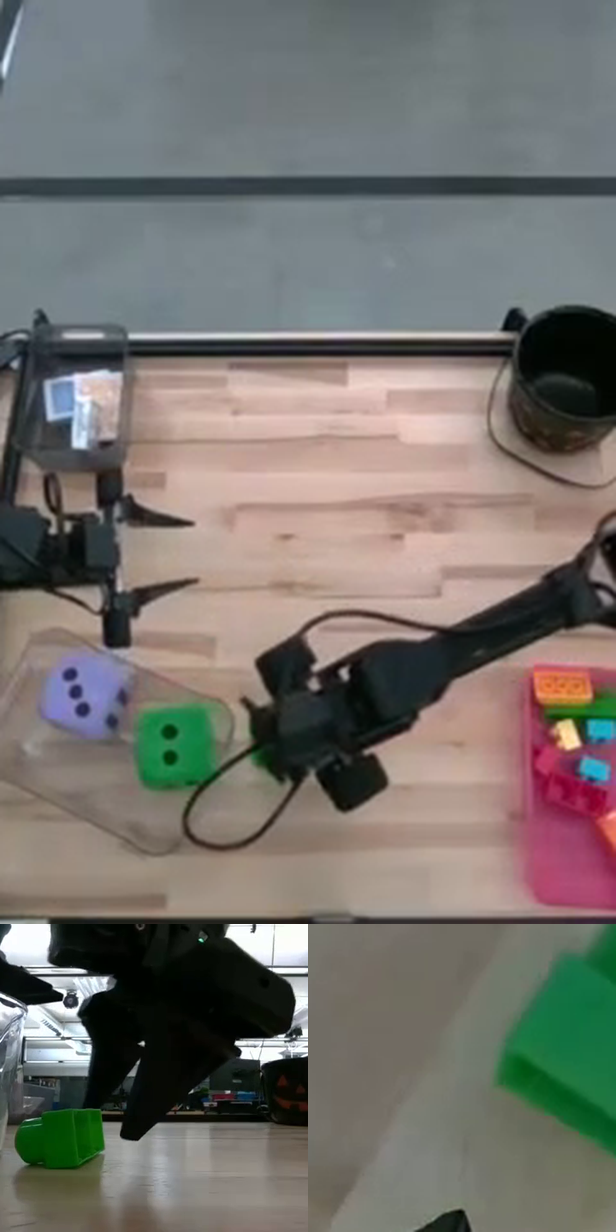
Along the optical axis, the spot at pixel [423, 990] is offset behind the spot at pixel [570, 981] by twenty-nine millimetres.
From the look of it, the spot at pixel [326, 936] is one hundred thirty-eight millimetres from the camera.
In terms of distance to the camera, between the spot at pixel [427, 1145] and the spot at pixel [545, 1035] the larger belongs to the spot at pixel [427, 1145].
In camera coordinates, the spot at pixel [450, 1215] has a depth of one hundred six millimetres.
The depth at the spot at pixel [442, 1103] is one hundred thirty-four millimetres.
The Euclidean distance from the spot at pixel [545, 1035] to the spot at pixel [450, 1215] measures thirty-three millimetres.
The distance of the spot at pixel [423, 990] from the spot at pixel [442, 1103] is about twenty-three millimetres.
